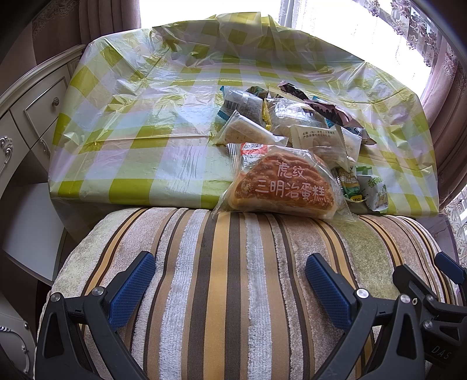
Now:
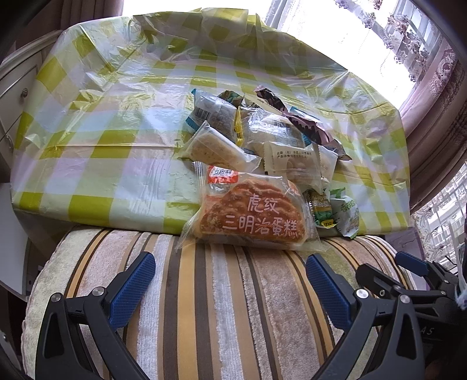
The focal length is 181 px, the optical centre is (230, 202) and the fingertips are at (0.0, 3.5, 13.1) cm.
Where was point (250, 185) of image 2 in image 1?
[279, 157]
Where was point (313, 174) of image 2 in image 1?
[338, 151]
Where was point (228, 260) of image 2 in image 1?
[261, 226]
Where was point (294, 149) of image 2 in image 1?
[318, 129]
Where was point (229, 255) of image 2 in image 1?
[262, 222]
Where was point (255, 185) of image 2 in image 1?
[284, 157]
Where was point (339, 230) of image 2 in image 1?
[369, 207]
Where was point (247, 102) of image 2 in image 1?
[272, 94]
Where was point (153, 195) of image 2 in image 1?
[191, 175]
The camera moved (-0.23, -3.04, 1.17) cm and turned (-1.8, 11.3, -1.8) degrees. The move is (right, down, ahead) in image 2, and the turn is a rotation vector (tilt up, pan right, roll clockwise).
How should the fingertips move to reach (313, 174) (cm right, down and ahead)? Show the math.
Same point in image 1: (338, 151)
Lens distortion: too large to triangulate
Estimated depth ≈ 18.7 cm
Right of the camera ≈ 9.4 cm
Down from the camera ≈ -3.1 cm
Offset = (right, down, depth) − fingertips = (9.4, -3.1, 18.7) − (0.0, 3.5, 13.1) = (9.4, -6.6, 5.6) cm
Between the fingers? no
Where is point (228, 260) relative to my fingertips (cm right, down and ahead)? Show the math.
Same point in image 1: (261, 226)
Lens distortion: small
Without the rotation = (261, 226) rotated by (1.8, -11.3, 1.8) degrees = (224, 220)
Parallax in y = 220 − 260 = -40 px
Pixels from centre = 220 − 202 = 18 px
Depth = (focal length × move down − pixels from centre × move ahead) ÷ parallax = (181 × (-3.04) − 18 × 1.17) ÷ (-40) = (-550.24 − 21.06) ÷ (-40) = -571.3 ÷ (-40) = 14.3 cm
Right of the camera ≈ -0.1 cm
Down from the camera ≈ 4.8 cm
Offset = (right, down, depth) − fingertips = (-0.1, 4.8, 14.3) − (0.0, 3.5, 13.1) = (-0.1, 1.3, 1.2) cm
Between the fingers? maybe
